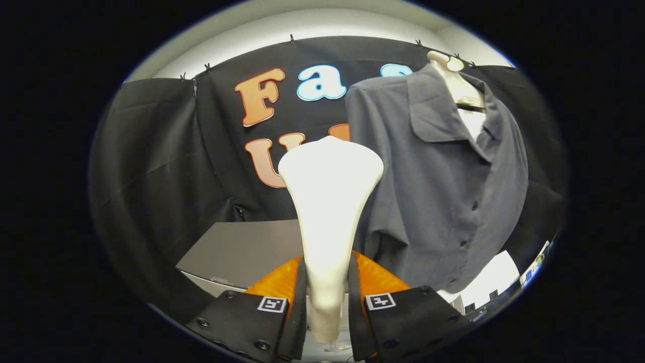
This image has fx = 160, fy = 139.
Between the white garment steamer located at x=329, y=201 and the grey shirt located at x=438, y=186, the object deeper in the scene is the grey shirt.
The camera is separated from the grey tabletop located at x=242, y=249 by 0.41 m.
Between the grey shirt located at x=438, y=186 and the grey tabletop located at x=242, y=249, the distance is 0.50 m.
